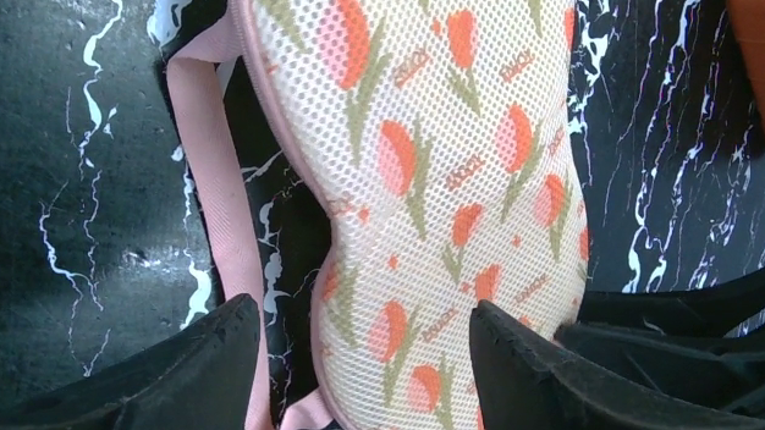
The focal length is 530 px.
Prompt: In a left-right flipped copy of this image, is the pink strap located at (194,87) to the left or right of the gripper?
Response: right

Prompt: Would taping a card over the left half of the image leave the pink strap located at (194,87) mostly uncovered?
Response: no

